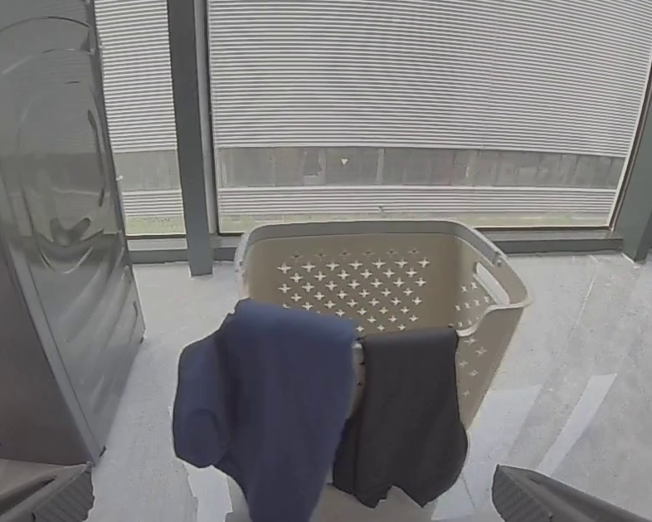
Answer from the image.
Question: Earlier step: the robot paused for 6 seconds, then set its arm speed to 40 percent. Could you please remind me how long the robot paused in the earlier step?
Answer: The robot paused for 6 seconds.

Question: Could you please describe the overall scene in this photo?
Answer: A light beige plastic basket with star-shaped holes stands on a pale, shiny floor, with dark fabric items draped over its near edge. Behind it are large windows facing a ribbed, light-coloured wall, and a grey metallic appliance-like object stands on the left.

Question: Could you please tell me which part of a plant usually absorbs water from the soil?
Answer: The roots usually absorb water from the soil.

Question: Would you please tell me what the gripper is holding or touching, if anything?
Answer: The gripper does not appear to be holding or touching anything.

Question: What's the front-to-back distance from the blue garment at x=272, y=406 to the laundry basket at x=389, y=236, relative to the camera, in cm?
Answer: about 25.0 centimeters

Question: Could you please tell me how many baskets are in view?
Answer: One basket.

Question: what is distance of the dark garment at x=399, y=417 to the camera
Give it in cm.
Answer: about 51.4 centimeters

